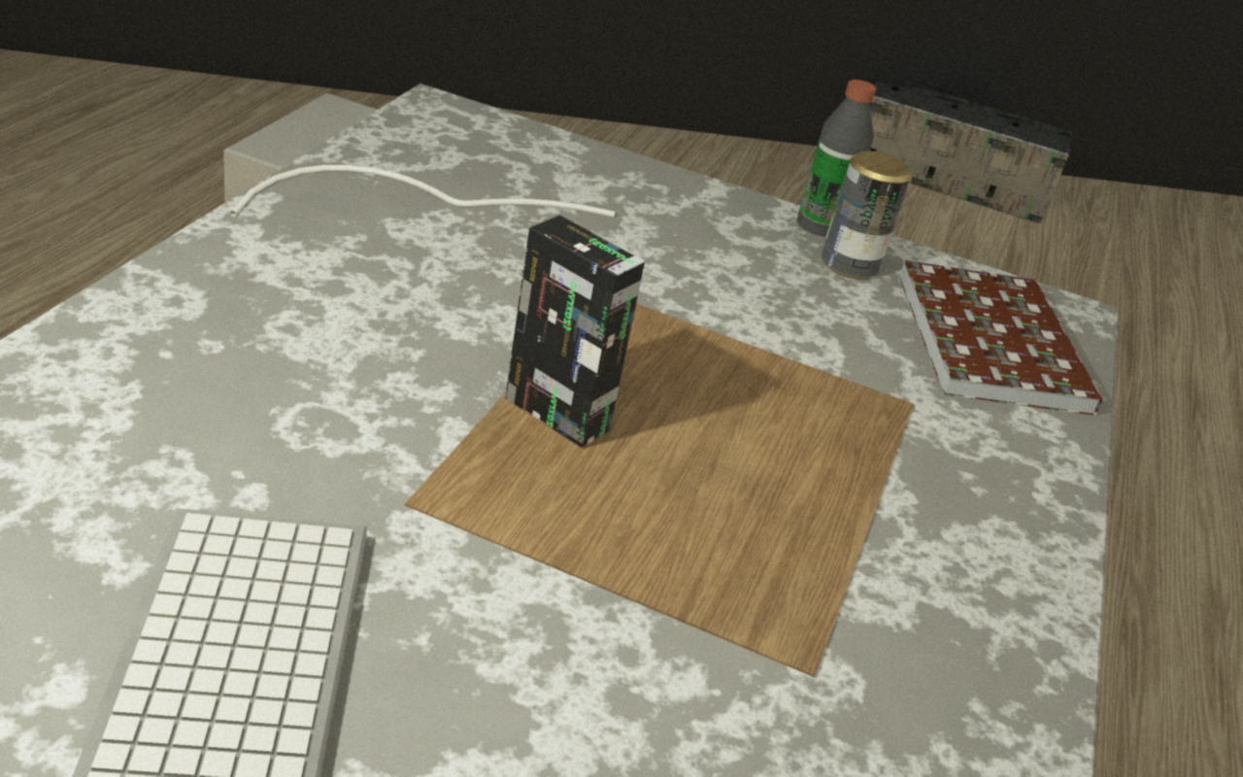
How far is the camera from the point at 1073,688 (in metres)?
0.86

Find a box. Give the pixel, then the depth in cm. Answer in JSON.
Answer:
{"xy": [572, 328], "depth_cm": 93.3}

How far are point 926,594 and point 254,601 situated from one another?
484mm

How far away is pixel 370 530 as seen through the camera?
86.5 centimetres

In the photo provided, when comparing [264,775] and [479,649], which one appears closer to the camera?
[264,775]

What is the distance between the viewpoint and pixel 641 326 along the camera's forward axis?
3.751ft

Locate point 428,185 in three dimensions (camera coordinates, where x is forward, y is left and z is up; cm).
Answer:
(129.0, 20.5, 21.6)

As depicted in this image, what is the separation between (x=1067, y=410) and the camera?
1155 millimetres

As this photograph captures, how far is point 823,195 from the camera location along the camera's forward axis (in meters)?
1.34

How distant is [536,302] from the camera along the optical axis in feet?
3.11

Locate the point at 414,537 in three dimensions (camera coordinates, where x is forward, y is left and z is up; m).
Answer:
(0.867, 0.148, -0.107)

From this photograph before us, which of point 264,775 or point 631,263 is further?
point 631,263

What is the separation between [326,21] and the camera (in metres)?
3.16

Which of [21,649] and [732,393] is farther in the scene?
[732,393]

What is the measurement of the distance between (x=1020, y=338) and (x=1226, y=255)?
254.1 cm

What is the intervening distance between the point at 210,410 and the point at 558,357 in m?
0.27

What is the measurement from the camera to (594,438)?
0.99 meters

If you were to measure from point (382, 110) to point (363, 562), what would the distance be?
2.487 ft
